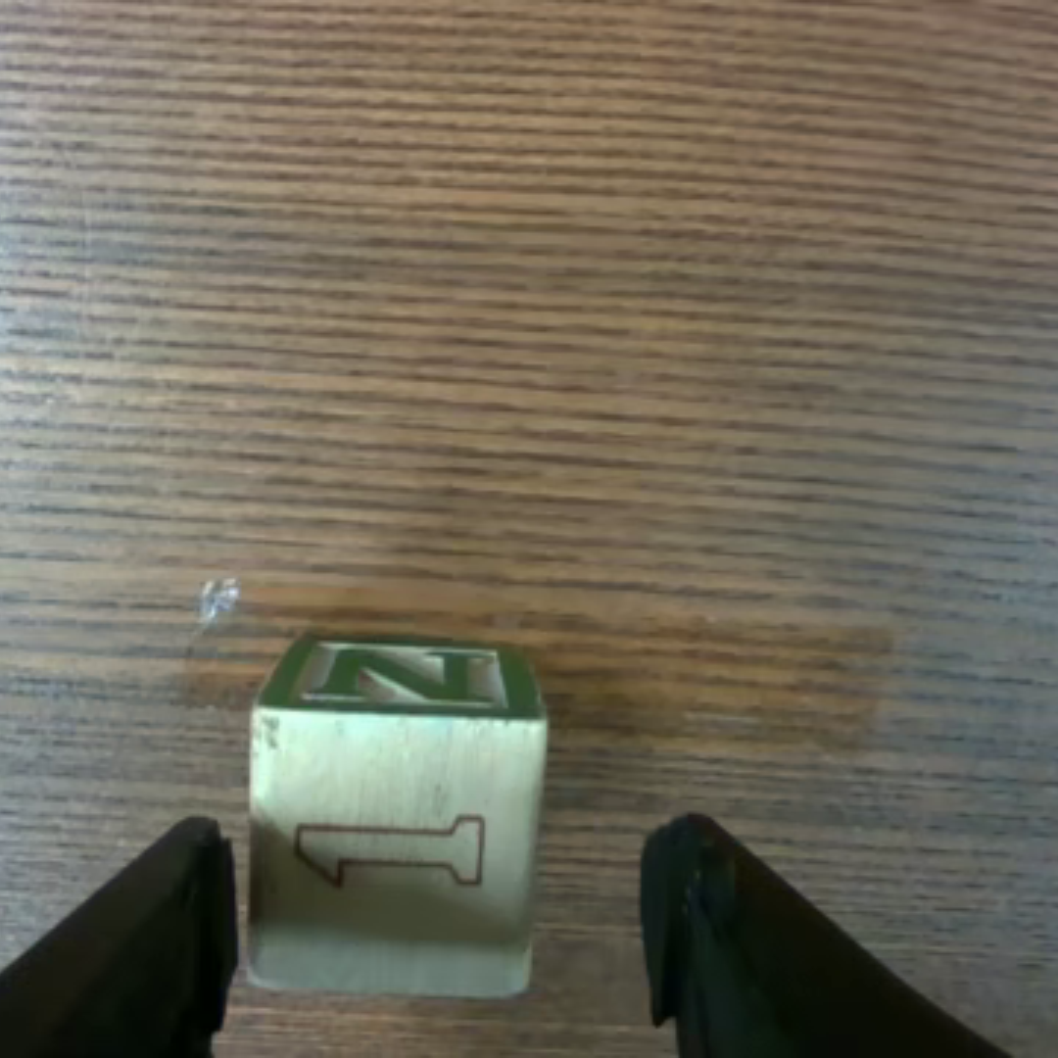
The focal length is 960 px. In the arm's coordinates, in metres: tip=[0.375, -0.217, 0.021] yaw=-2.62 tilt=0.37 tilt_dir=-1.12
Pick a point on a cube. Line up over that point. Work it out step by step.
Cube: pixel (398, 721)
Where the gripper would land: (447, 869)
Offset right in the picture ≈ -0.004 m
Offset up in the picture ≈ 0.016 m
Picture right, in the arm's axes = (cos(yaw), sin(yaw)) = (cos(-2.62), sin(-2.62)) = (-0.867, -0.498)
Picture up, in the arm's axes = (-sin(yaw), cos(yaw)) = (0.498, -0.867)
Move = offset right × picture right + offset up × picture up = -0.004 × (-0.867, -0.498) + 0.016 × (0.498, -0.867) = (0.011, -0.012) m
New position = tip + move = (0.375, -0.217) + (0.011, -0.012) = (0.386, -0.229) m
Distance to move = √(0.011² + (-0.012)²) = 0.016 m
Already lined up (within 0.02 m)? 0.016 < 0.02, so yes
